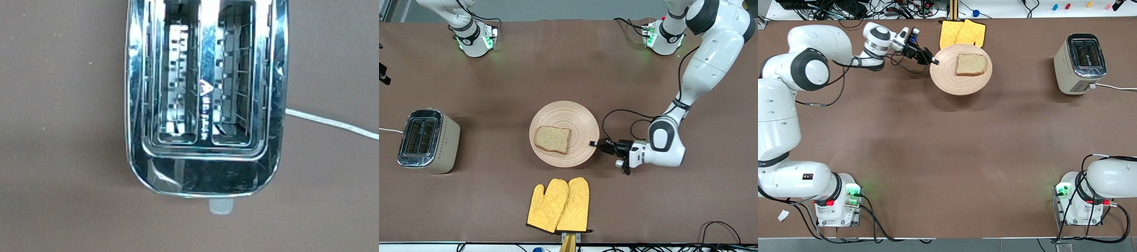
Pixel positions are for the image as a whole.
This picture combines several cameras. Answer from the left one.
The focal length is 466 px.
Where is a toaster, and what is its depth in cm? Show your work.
Pixel: (206, 70)
Opposite edges: (125, 66), (286, 72)
Size in pixels = √((286 - 125)² + (72 - 66)²) = 161 px
Real size ≈ 15.4 cm
Distance = focal length · real size / size in pixels = 466 · 15.4 / 161 = 44.6 cm
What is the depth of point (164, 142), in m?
0.448
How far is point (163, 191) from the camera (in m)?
0.451
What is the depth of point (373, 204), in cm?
62.9
